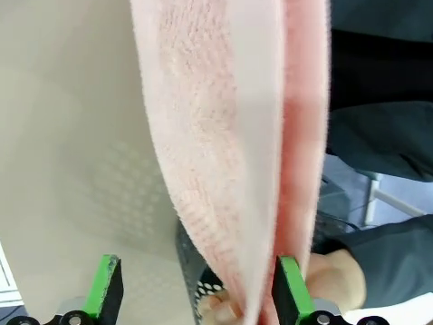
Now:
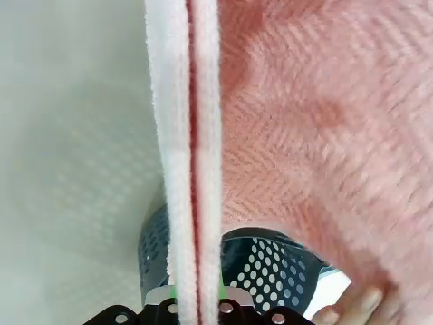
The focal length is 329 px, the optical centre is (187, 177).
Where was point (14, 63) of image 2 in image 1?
[56, 64]
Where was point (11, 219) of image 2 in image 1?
[52, 213]
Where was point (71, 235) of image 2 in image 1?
[110, 227]
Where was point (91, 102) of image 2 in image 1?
[130, 100]
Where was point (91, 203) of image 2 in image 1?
[130, 195]
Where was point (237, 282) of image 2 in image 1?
hidden
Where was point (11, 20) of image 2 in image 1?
[53, 24]
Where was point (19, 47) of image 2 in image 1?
[61, 49]
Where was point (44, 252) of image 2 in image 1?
[84, 244]
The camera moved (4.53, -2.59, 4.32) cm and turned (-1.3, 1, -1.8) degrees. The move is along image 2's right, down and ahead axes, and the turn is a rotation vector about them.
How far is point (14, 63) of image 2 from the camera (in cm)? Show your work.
In image 1: (56, 64)
Lens distortion: too large to triangulate
Depth by eye ≈ 39.9 cm
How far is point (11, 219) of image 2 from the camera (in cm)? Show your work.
In image 1: (52, 213)
Lens distortion: too large to triangulate
Depth by eye ≈ 46.8 cm
